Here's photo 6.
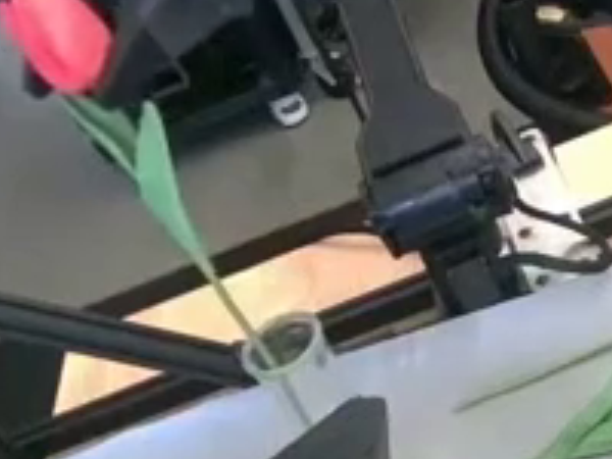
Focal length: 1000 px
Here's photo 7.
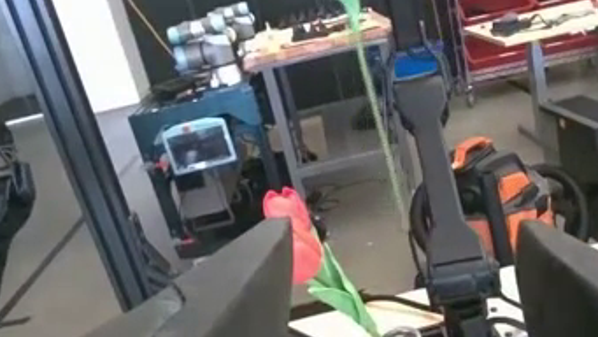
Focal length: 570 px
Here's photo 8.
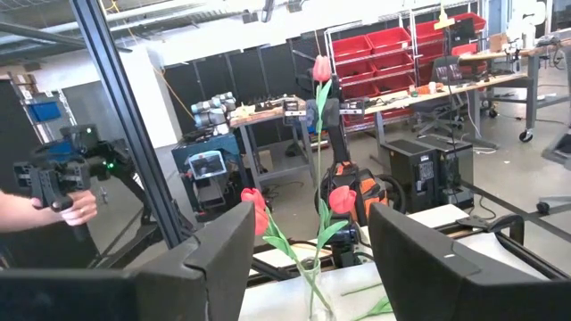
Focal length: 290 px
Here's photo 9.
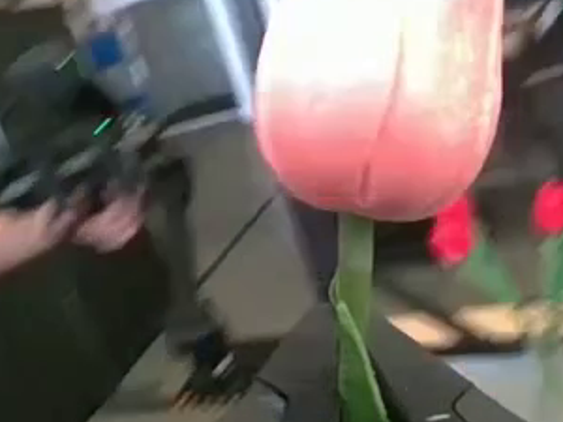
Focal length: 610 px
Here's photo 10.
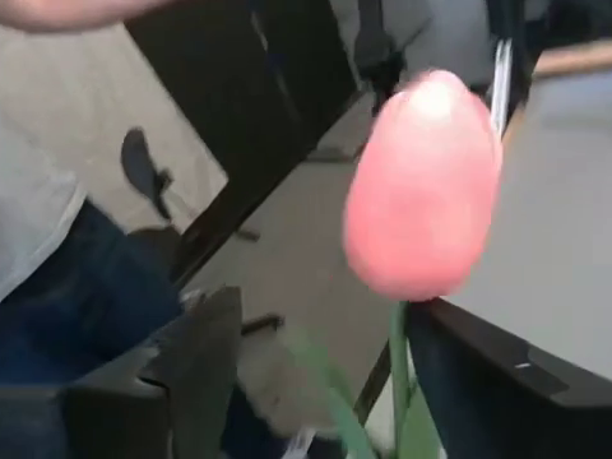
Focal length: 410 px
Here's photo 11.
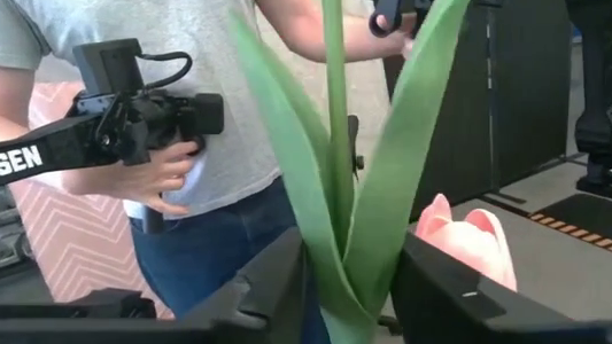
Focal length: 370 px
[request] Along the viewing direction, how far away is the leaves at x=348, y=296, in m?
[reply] 0.09
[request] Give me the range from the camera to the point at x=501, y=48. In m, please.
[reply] 2.35
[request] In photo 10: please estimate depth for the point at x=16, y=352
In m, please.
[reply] 0.52
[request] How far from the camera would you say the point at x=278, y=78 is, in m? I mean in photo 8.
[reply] 3.82
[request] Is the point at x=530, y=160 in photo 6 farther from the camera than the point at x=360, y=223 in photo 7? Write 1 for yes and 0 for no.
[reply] 0
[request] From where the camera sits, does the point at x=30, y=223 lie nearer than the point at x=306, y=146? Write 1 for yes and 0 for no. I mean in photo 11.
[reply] 0
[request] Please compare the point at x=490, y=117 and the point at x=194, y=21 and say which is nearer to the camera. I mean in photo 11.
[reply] point at x=194, y=21
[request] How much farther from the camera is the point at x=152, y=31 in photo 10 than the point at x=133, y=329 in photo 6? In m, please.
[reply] 1.22
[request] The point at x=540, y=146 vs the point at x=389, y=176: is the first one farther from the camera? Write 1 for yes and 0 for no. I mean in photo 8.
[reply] 1
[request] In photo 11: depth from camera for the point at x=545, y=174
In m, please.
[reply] 2.62
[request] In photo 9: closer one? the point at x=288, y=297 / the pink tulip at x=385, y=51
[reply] pink tulip at x=385, y=51
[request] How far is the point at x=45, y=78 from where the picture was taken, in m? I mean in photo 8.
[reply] 3.77
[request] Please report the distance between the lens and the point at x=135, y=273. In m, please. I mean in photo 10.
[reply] 0.64
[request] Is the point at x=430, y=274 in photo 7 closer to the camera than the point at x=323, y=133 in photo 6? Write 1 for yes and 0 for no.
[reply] 1
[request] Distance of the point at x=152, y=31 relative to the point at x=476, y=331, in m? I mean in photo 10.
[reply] 2.16
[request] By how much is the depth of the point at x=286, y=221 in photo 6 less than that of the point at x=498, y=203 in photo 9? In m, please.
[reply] 0.79
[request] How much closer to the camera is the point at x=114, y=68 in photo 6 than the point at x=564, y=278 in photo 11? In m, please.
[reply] 1.20
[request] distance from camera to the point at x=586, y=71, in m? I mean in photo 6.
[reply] 1.82
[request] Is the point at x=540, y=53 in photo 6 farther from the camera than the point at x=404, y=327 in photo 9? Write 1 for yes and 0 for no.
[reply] 1
